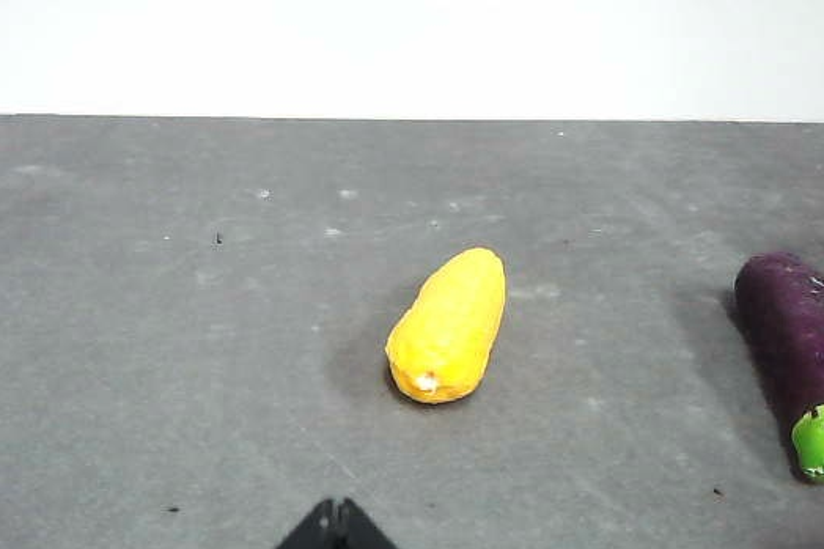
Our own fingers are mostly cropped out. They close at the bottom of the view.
Q: From the wrist camera, does the eggplant seen at (790,354) show up left or right of the gripper? Tell me briefly.
A: My answer: right.
Q: Left/right offset of the yellow bumpy corn cob seen at (448,327) with respect to the end effector? Reply in plain English.
A: 2.1 in to the right to line up with the yellow bumpy corn cob seen at (448,327).
Q: how far ahead of the gripper tips is the yellow bumpy corn cob seen at (448,327) along its axis
Tell me briefly.
A: The yellow bumpy corn cob seen at (448,327): 7.9 in.
Q: How far in front of the end effector tip, along its axis, is the eggplant seen at (790,354)? Tell me briefly.
A: 8.1 in from the fingertips.
